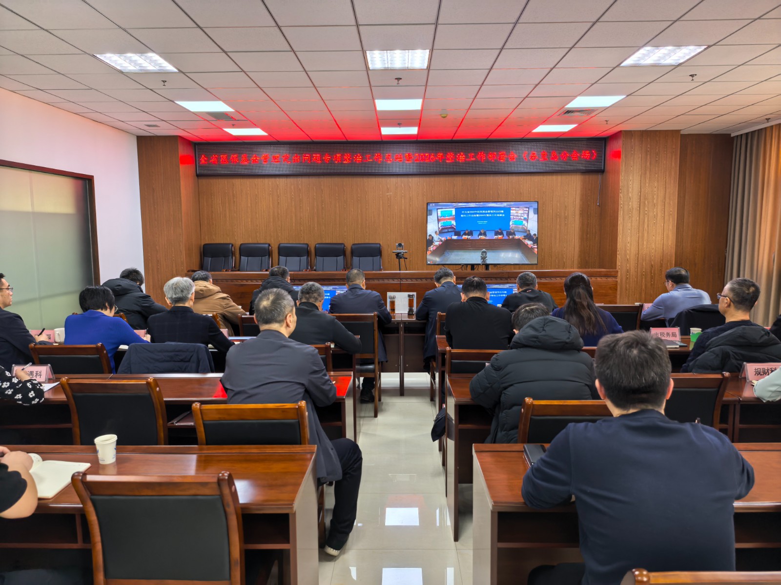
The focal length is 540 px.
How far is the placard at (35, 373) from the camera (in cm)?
312.0
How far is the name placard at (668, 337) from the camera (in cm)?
421.7
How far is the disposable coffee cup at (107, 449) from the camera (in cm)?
198.6
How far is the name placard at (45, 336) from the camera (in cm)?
426.3
